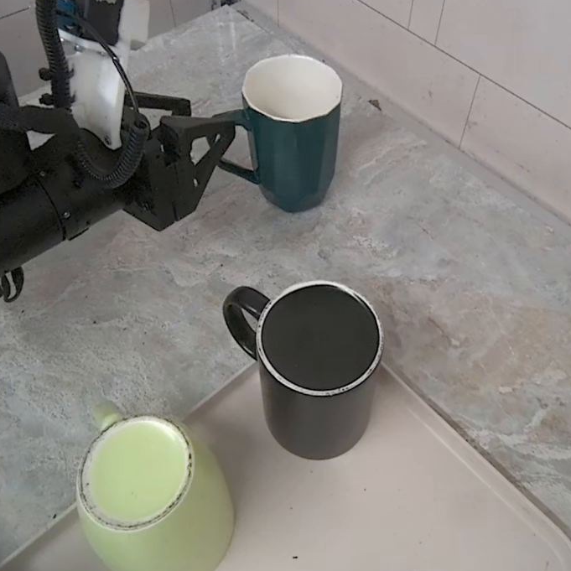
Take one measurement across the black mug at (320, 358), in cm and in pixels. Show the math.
Actual size ≈ 8.0 cm
Edge pixels: (260, 383), (382, 333)
Apparent size = √((382 - 260)² + (383 - 333)²) = 132 px
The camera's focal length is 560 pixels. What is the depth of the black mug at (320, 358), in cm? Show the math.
Depth = focal length × actual size / apparent size = 560 × 8.0 / 132 = 33.9 cm
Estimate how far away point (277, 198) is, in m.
0.53
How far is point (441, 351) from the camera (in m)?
0.47
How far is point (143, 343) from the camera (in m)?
0.45
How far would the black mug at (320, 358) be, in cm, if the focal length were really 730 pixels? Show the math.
Depth = focal length × actual size / apparent size = 730 × 8.0 / 132 = 44.2 cm
